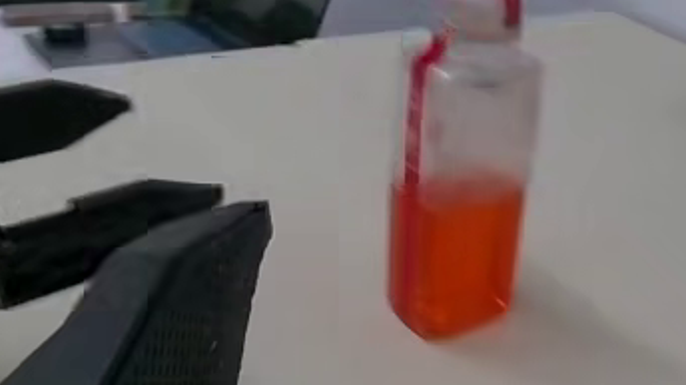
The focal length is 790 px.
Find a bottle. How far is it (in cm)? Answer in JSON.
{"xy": [473, 90], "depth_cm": 30.9}
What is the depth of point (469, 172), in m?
0.327
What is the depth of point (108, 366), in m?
0.064
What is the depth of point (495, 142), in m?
0.327
